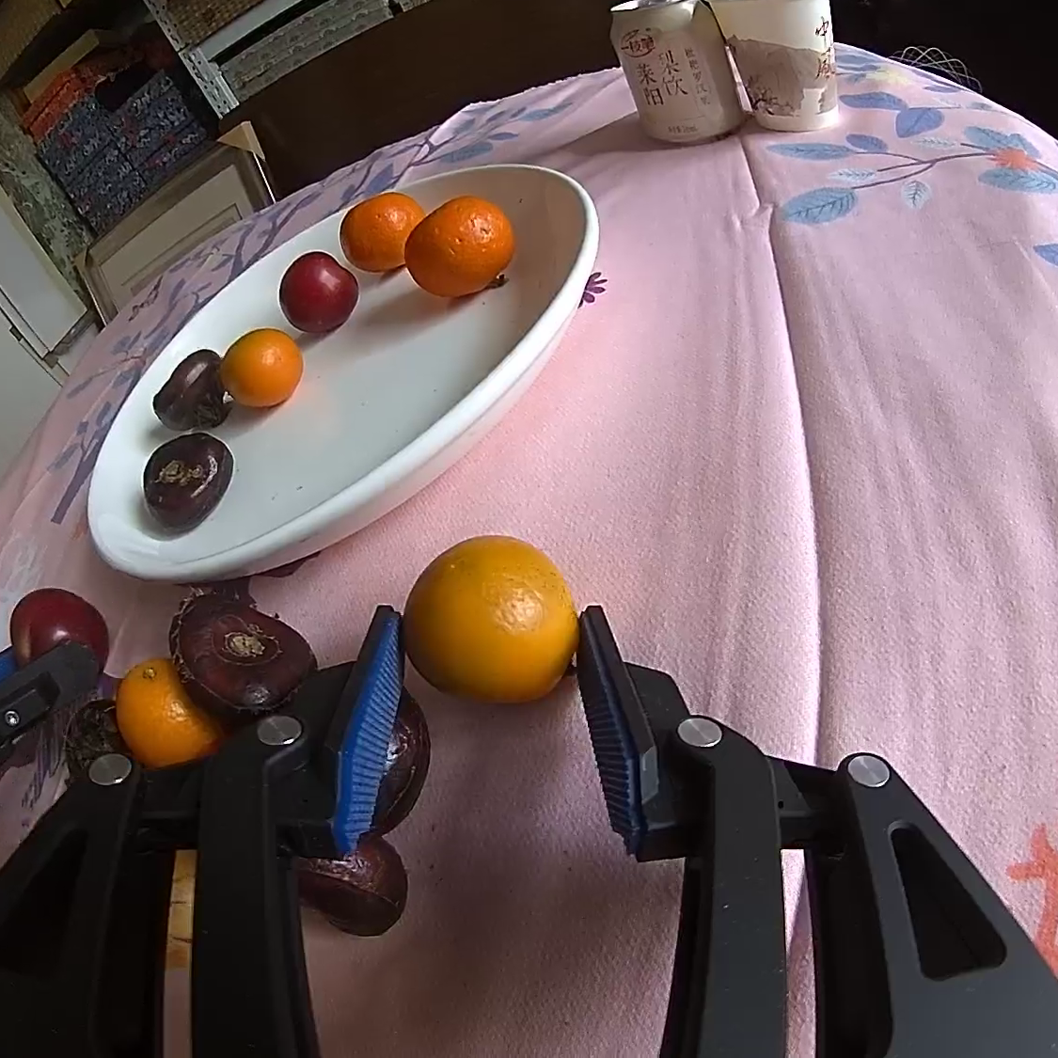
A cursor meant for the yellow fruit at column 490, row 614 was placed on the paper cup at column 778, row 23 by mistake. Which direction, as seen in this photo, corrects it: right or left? Left
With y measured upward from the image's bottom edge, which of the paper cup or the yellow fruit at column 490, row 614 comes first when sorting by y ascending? The yellow fruit
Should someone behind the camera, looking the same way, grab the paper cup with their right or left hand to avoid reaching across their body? Right
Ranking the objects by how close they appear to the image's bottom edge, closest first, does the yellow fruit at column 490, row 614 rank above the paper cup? Yes
